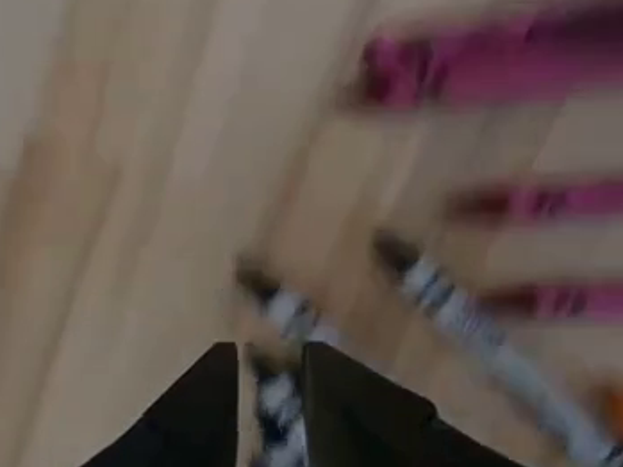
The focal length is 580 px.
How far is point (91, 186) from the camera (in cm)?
14.5
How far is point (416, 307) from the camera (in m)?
0.14
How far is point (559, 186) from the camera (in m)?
0.13
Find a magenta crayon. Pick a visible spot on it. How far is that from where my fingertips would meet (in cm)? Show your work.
Where the fingertips would meet: at (280, 373), depth ≈ 11.0 cm
Magenta crayon: at (622, 38), depth ≈ 12.2 cm
Forward = object depth - fingertip depth = 12.2 - 11.0 = 1.2 cm
Right of the fingertips ≈ 7.4 cm
Down from the fingertips ≈ -6.9 cm
Total distance = √(forward² + right² + down²) = √(1.2² + 7.4² + (-6.9)²) = 10.2 cm
